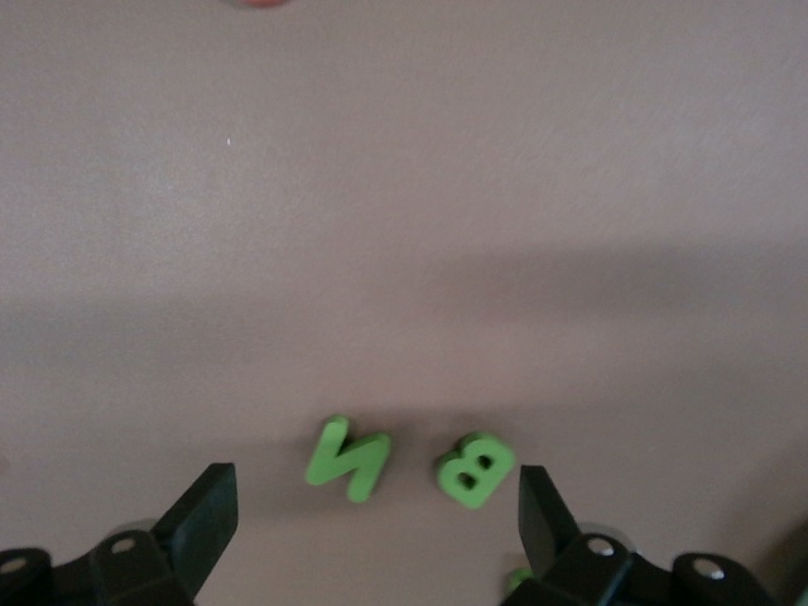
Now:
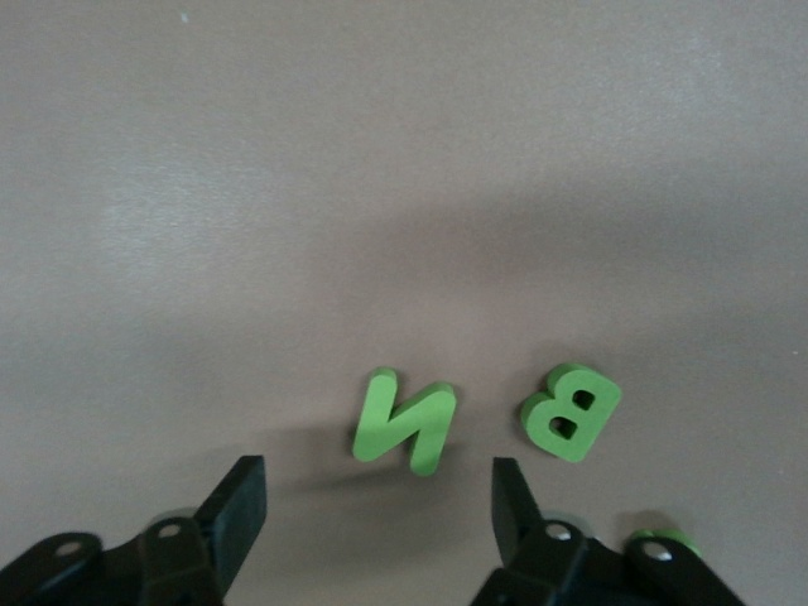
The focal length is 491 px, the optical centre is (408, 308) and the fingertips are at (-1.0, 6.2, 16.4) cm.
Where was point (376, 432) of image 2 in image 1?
[326, 463]
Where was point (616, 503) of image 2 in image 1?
[503, 545]
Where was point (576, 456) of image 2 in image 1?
[473, 504]
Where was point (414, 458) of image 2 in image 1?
[351, 489]
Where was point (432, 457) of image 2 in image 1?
[364, 490]
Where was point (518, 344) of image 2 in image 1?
[443, 412]
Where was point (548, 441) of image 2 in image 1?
[454, 490]
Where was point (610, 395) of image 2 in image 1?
[506, 462]
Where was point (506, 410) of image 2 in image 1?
[426, 462]
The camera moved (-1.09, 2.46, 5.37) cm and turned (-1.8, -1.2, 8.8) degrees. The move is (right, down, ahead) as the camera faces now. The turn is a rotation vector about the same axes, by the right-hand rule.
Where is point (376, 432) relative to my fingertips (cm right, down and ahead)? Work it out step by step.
In image 1: (326, 463)
Lens distortion: small
With the camera's turn undone = (326, 463) rotated by (1.8, 1.2, -8.8) degrees = (360, 456)
Shift in y = 456 − 432 = 24 px
Pixels from centre = 456 − 308 = 148 px
Depth = (focal length × move down − pixels from centre × move ahead) ÷ shift = (491 × 2.46 − 148 × 5.37) ÷ 24 = (1207.86 − 794.76) ÷ 24 = 413.1 ÷ 24 = 17.2 cm
Right of the camera = (x − centre x) × depth ÷ focal length = (376 − 408) × 17.2 ÷ 491 = -1.1 cm
Down from the camera = (y − centre y) × depth ÷ focal length = (432 − 308) × 17.2 ÷ 491 = 4.3 cm
Offset = (right, down, depth) − fingertips = (-1.1, 4.3, 17.2) − (-1.0, 6.2, 16.4) = (-0.1, -1.9, 0.8) cm
Between the fingers? maybe
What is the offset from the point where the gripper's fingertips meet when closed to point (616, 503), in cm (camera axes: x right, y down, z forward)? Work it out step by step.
In image 1: (503, 545)
Lens distortion: small
With the camera's turn undone = (503, 545) rotated by (1.8, 1.2, -8.8) degrees = (546, 510)
Shift in x = 546 − 616 = -70 px
Pixels from centre = 546 − 408 = 138 px
Depth = (focal length × move right − pixels from centre × move ahead) ÷ shift = (491 × (-1.09) − 138 × 5.37) ÷ (-70) = (-535.19 − 741.06) ÷ (-70) = -1276.25 ÷ (-70) = 18.2 cm
Right of the camera ≈ 7.9 cm
Down from the camera ≈ 7.3 cm
Offset = (right, down, depth) − fingertips = (7.9, 7.3, 18.2) − (-1.0, 6.2, 16.4) = (8.9, 1.1, 1.8) cm
Between the fingers? no
